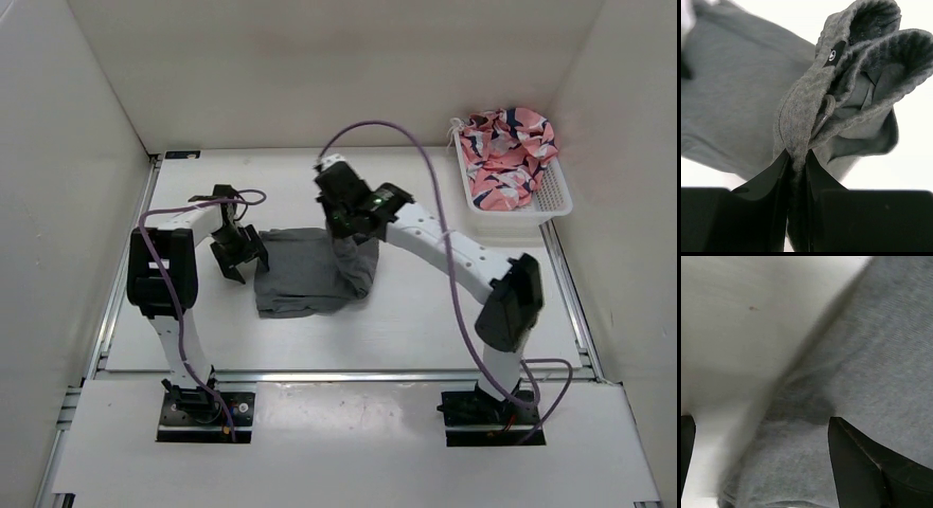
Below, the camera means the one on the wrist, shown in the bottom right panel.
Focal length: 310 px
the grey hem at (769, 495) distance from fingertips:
7 cm.
